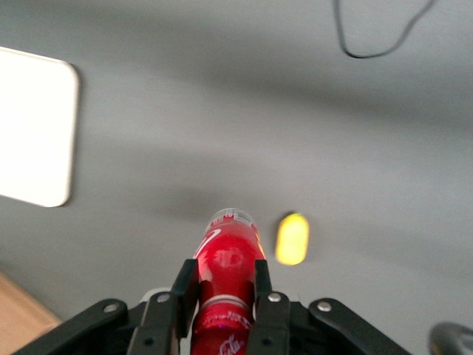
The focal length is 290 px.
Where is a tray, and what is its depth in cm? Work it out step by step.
Pixel: (34, 129)
Endpoints: (39, 55), (39, 205)
Span in pixels = 205 - 55 = 150 px
True span ~ 27.4 cm
Distance from the camera = focal length * true span / span in pixels = 290 * 27.4 / 150 = 53.0 cm
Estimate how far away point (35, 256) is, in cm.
56.8
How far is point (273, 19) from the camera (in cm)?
44.1
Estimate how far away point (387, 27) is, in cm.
42.7
